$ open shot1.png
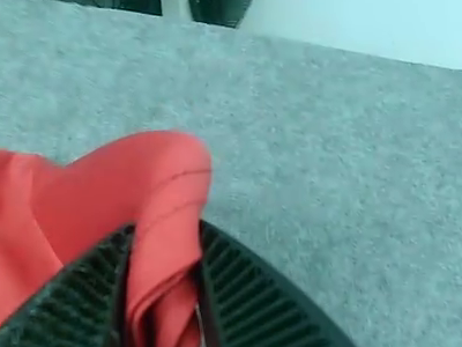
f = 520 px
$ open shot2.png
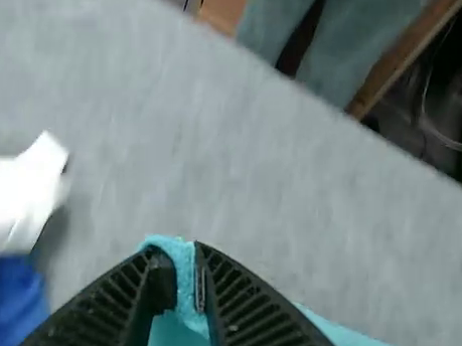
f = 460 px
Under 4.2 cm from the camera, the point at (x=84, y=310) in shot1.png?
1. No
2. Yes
1.

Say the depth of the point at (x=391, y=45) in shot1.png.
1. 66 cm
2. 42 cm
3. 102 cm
1.

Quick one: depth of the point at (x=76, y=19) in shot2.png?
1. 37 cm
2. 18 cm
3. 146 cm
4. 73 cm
1.

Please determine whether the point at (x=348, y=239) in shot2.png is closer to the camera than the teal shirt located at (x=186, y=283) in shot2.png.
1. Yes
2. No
2.

